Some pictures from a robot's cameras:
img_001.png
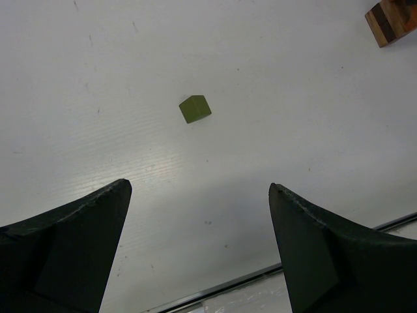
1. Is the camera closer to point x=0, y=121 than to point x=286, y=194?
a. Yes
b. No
b
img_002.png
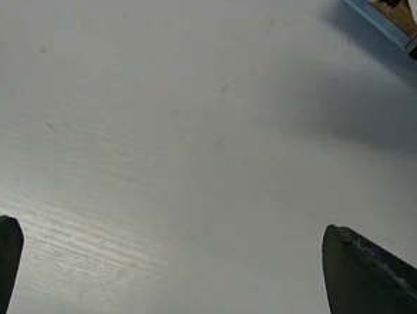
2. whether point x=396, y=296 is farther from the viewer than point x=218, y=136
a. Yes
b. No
b
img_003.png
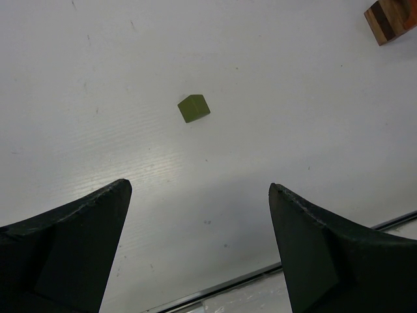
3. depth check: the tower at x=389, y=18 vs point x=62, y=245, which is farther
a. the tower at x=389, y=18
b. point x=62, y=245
a
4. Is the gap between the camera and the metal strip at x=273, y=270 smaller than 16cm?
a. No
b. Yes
a
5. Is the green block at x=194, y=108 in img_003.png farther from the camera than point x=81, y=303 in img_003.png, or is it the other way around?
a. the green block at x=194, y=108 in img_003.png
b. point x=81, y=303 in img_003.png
a
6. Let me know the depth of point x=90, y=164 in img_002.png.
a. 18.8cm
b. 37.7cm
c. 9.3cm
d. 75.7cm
b
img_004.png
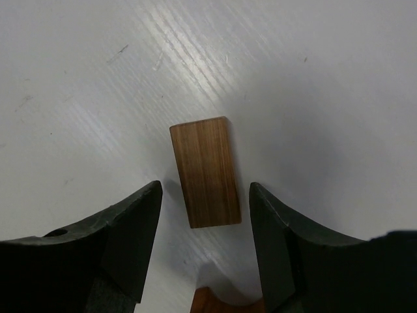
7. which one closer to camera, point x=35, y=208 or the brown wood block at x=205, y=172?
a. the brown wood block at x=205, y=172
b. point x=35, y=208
a
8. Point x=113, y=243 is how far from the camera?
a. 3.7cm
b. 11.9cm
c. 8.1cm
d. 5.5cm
c
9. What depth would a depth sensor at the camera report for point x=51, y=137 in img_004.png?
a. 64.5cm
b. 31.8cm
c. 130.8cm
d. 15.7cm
d
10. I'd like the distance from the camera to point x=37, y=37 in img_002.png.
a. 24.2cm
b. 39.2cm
b
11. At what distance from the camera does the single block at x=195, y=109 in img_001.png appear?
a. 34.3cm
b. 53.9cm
a
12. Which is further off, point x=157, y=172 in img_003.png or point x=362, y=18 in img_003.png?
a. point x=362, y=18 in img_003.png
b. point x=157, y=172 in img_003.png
a
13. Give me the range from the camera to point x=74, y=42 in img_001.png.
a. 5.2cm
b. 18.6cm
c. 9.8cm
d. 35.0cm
d
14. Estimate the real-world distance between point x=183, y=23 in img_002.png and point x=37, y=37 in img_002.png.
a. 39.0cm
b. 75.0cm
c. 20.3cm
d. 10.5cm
d
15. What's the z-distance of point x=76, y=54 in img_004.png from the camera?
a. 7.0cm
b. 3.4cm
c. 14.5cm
c
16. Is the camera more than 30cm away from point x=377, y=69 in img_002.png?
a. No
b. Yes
b
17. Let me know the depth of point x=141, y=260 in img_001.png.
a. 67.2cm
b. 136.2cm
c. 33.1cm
c
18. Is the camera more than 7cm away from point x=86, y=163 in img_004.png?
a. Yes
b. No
a
